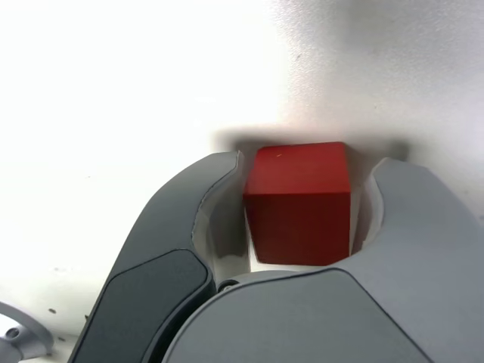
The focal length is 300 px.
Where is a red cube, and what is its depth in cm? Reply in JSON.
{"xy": [298, 190], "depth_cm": 11.1}
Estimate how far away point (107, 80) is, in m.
0.145
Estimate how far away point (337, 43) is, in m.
0.113
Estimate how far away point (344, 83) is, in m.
0.121
